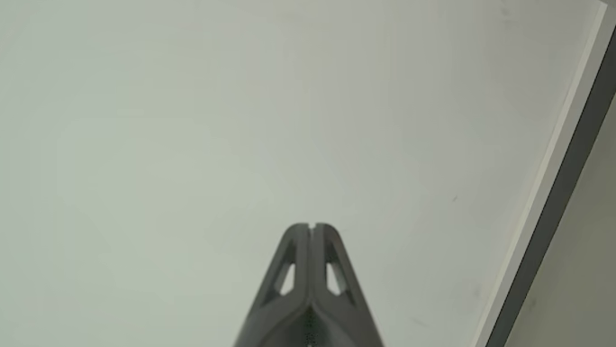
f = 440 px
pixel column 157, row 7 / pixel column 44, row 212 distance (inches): 14.2
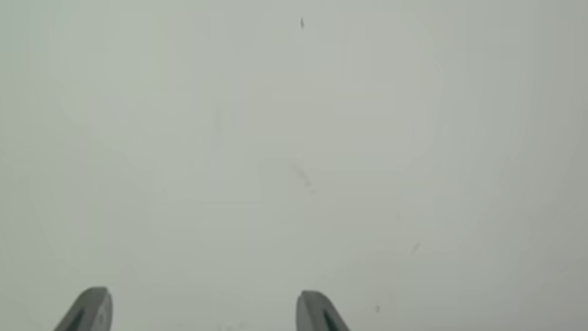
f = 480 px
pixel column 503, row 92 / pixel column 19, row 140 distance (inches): 20.9
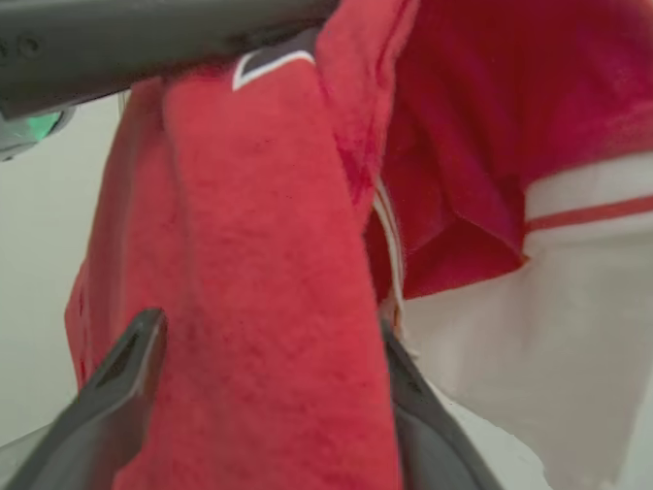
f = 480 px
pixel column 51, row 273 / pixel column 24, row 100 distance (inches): 27.6
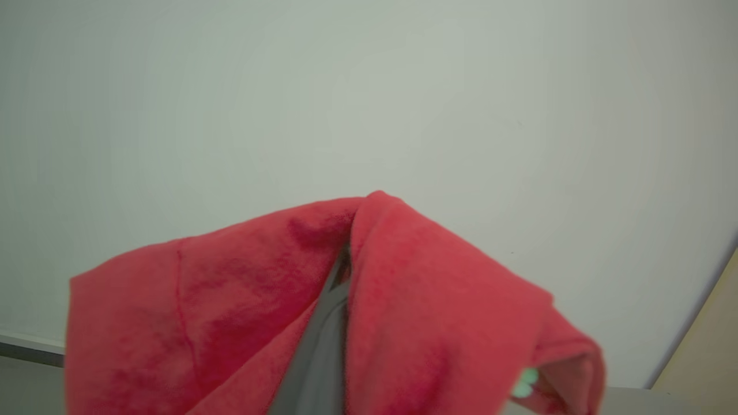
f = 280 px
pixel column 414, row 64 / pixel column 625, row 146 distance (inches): 23.1
